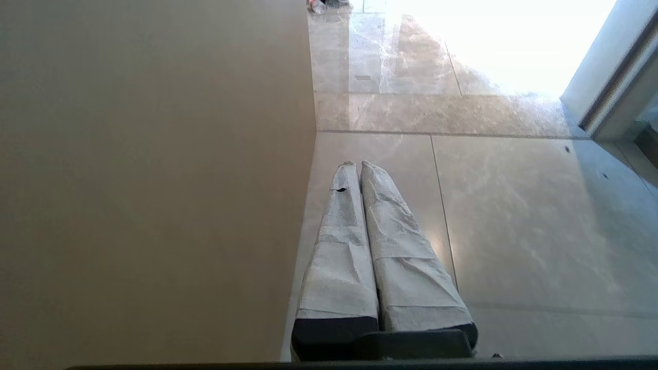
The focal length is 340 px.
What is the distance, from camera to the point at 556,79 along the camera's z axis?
141.2 centimetres

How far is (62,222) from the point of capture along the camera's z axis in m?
0.178

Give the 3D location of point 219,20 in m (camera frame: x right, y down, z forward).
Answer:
(-0.119, -0.187, 0.366)

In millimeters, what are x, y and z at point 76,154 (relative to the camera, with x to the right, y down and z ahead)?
(-139, -21, 186)

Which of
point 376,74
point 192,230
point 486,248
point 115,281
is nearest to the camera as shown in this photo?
point 115,281

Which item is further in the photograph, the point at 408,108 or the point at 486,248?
the point at 408,108

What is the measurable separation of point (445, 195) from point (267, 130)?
64.3cm

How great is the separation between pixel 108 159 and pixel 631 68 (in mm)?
1337

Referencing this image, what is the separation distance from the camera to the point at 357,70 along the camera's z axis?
1509mm

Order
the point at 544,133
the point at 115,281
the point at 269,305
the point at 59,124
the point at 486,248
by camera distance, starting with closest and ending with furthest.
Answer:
the point at 59,124 < the point at 115,281 < the point at 269,305 < the point at 486,248 < the point at 544,133

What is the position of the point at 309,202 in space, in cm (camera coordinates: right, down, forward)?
(-5.7, 3.3, 101.0)

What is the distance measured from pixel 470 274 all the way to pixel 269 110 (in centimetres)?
62.9

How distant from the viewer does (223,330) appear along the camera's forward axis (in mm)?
404

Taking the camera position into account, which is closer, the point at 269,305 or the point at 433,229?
the point at 269,305

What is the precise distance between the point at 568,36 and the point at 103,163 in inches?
83.29

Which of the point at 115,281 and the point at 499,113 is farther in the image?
the point at 499,113

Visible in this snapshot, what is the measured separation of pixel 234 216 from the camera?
1.411 ft

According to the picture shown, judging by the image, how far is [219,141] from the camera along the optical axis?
1.232 feet

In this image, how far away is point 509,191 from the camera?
3.318ft

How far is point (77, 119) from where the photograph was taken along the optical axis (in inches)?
7.32

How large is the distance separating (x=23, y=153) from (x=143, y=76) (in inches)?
4.19

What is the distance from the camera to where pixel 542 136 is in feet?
3.841

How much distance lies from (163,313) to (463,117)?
1228 millimetres
